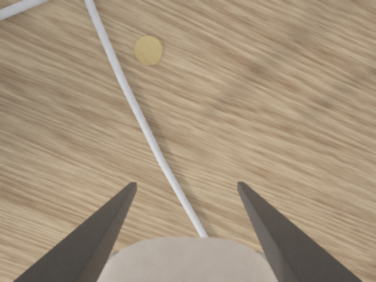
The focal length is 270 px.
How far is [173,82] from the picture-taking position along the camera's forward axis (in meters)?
0.20

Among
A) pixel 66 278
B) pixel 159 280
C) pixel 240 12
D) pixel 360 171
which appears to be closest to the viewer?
pixel 159 280

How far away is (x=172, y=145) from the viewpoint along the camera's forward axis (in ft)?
0.68

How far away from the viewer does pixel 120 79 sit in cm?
19.2

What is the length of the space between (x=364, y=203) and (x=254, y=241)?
0.313 feet

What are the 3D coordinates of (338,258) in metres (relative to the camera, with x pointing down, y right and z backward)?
(0.100, 0.129, -0.227)

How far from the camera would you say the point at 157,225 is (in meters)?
0.22

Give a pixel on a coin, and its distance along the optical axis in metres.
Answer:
[148, 49], 0.191 metres

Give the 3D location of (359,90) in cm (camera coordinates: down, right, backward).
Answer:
(-3.8, 12.8, -19.8)

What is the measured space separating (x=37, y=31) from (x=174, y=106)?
111 millimetres

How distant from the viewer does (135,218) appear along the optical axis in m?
0.22

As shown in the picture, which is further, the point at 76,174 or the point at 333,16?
the point at 76,174

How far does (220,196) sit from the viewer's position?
0.22m

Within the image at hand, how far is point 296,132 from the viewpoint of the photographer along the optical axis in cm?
20.5

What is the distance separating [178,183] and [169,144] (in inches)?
1.31

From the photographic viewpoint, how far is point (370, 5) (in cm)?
18.6

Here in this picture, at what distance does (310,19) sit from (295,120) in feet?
0.23

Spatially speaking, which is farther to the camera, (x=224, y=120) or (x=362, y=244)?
(x=362, y=244)
